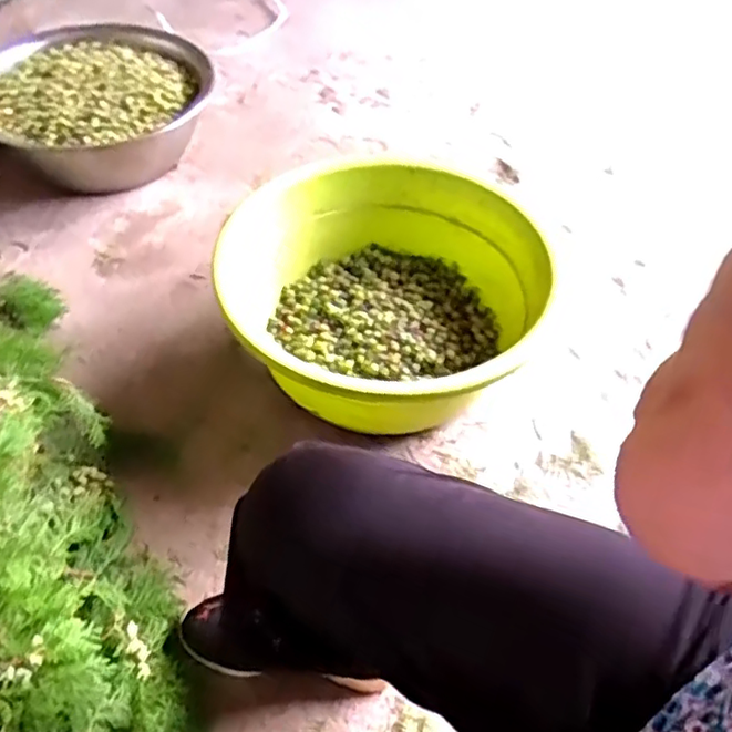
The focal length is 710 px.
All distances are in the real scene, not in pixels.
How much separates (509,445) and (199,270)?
555mm

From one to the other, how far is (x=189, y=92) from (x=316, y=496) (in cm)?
112.2

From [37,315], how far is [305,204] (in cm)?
44.4

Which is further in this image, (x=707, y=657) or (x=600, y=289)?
(x=600, y=289)

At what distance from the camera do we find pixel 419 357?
0.974 m

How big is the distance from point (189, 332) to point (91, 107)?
483 mm

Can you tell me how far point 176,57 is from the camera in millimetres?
1355

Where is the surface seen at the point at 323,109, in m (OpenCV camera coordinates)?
(-0.089, -0.542, 1.478)

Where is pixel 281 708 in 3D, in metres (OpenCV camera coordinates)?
(-0.088, 0.356, 0.742)

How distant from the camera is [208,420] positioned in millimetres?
963

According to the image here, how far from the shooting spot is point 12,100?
1214mm

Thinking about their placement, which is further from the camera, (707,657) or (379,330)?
(379,330)

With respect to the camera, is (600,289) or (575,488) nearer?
(575,488)

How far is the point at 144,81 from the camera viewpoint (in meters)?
1.276

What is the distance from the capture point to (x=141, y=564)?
84.3cm

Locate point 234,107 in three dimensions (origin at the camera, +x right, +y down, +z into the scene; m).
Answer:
(-0.272, -0.533, 1.434)

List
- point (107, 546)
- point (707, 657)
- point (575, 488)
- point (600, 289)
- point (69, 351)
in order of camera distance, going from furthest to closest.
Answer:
point (600, 289), point (69, 351), point (575, 488), point (107, 546), point (707, 657)

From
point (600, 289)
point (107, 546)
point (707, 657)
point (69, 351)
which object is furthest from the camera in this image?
point (600, 289)

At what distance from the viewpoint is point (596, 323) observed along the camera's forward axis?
1.136 meters

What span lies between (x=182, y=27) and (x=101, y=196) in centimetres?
68.8

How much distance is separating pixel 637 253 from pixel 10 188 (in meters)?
1.129

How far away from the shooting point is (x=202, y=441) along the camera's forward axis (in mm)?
948

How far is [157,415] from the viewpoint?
3.228 feet
